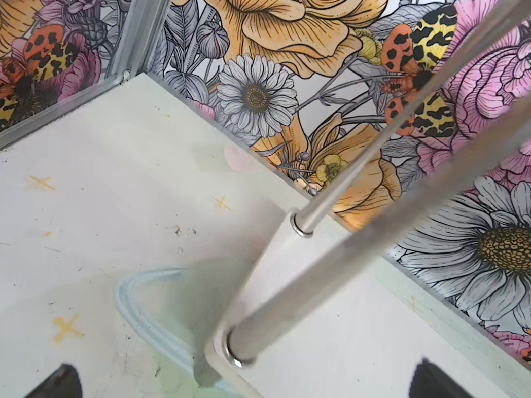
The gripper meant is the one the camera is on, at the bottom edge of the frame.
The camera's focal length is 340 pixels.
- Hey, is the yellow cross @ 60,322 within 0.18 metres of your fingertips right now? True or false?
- false
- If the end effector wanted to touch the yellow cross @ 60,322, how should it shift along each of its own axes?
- 0.145 metres left, 0.118 metres down, 0.137 metres forward
